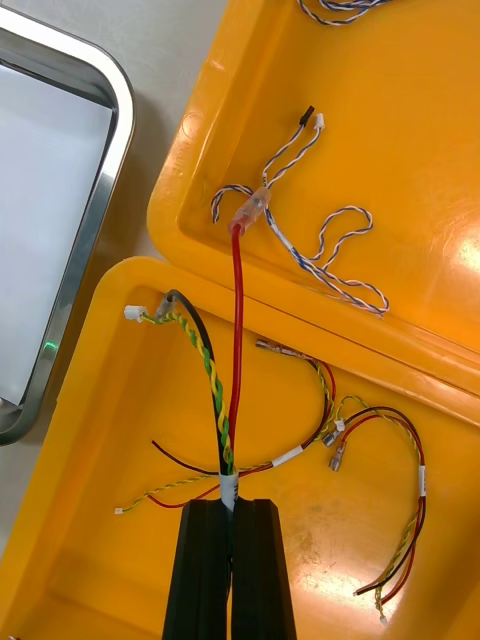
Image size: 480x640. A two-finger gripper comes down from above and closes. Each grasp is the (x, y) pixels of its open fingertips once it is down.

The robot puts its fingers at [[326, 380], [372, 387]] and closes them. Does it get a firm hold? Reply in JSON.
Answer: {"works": false, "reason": "misses"}

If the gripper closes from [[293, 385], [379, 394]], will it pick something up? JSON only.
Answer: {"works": false, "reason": "misses"}

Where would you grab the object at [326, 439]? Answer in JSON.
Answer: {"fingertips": [[320, 457], [346, 400]]}

